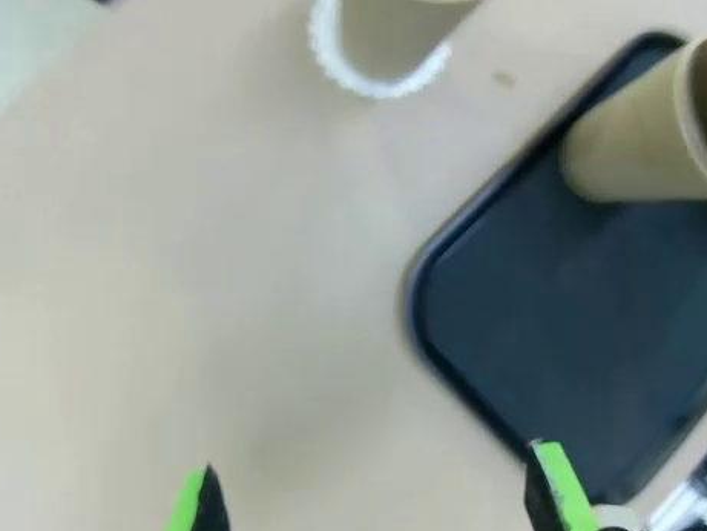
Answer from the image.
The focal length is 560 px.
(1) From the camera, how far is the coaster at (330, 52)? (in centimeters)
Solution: 37.0 centimeters.
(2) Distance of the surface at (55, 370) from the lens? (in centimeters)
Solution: 35.3 centimeters.
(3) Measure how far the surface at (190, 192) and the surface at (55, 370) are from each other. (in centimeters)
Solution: 16.0 centimeters.
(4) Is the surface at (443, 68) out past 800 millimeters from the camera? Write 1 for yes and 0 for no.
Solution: 0
